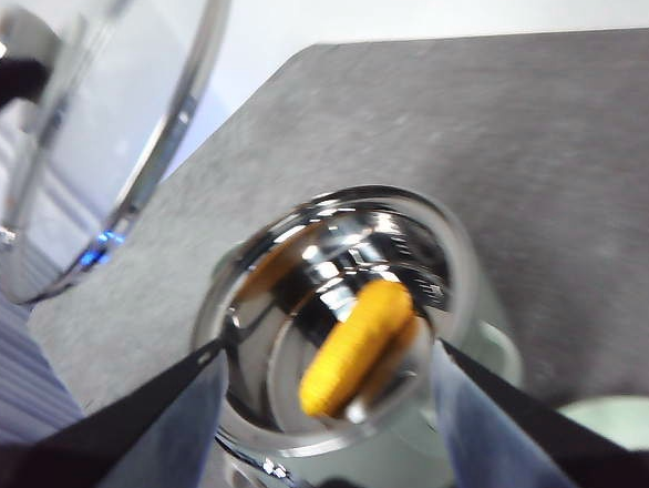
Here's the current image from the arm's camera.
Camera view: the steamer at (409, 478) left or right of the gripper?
It's right for the steamer at (409, 478).
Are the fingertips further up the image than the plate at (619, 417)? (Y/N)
Y.
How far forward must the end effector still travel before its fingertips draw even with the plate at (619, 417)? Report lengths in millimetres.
Approximately 163 mm.
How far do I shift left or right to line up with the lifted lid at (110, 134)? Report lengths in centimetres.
Close to 11.1 cm left.
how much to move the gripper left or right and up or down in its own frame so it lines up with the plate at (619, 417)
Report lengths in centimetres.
It's 19.9 cm right and 15.5 cm down.
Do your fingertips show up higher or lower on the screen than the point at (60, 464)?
In the image, the fingertips appear higher than the point at (60, 464).
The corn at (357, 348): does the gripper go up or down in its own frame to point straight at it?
Shift down.
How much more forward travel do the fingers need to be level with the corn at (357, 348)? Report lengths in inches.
8.8 in ahead.
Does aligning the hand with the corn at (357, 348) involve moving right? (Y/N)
Y
